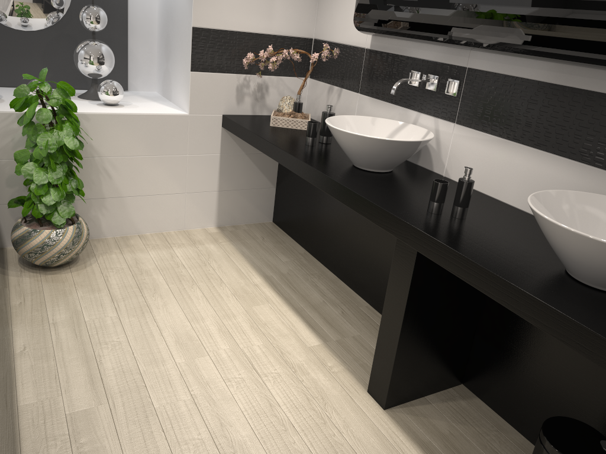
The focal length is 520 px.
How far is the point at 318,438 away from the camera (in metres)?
2.07

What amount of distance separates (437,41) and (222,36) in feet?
4.97

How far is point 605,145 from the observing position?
6.57 feet

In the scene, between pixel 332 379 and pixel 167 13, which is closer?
pixel 332 379

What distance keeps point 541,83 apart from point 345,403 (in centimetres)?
160

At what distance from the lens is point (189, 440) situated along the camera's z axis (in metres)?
1.98

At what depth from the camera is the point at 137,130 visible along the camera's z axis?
338 centimetres

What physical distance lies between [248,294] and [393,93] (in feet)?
4.56

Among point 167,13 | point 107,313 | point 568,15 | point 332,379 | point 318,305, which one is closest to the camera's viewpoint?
point 568,15

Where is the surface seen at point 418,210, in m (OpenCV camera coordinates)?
(0.48, 0.00, 2.19)

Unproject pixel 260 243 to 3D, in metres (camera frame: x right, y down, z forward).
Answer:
(-0.30, 0.24, 3.73)

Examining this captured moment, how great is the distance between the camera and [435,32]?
2468 millimetres

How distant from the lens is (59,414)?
2.04 metres

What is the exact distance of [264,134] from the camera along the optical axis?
3.20m

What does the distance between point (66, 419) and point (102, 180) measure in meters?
1.74

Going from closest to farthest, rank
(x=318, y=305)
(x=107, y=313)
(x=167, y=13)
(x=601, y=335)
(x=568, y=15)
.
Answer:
(x=601, y=335), (x=568, y=15), (x=107, y=313), (x=318, y=305), (x=167, y=13)

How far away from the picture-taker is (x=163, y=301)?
2.87 metres

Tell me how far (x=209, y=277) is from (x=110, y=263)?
24.3 inches

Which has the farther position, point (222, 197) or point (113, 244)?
point (222, 197)

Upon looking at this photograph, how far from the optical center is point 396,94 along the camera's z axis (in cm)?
302

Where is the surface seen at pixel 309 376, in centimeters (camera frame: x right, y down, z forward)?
(3, 77, 242)

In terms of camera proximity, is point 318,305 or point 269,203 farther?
point 269,203

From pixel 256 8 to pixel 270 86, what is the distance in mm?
525
